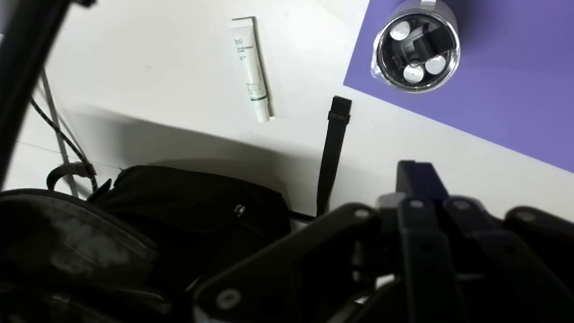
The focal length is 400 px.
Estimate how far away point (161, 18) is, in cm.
54.7
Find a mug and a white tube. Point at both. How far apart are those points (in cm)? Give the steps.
Mug: pixel (417, 53), depth ≈ 39.9 cm
White tube: pixel (249, 66), depth ≈ 53.4 cm
Offset in the image plane ≈ 20.3 cm
Depth offset = 53.4 - 39.9 = 13.5 cm
Straight-line distance = sqrt(offset in the image plane^2 + depth offset^2) = sqrt(20.3^2 + 13.5^2) = 24.4 cm
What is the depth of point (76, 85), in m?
0.64
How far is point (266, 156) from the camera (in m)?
0.62
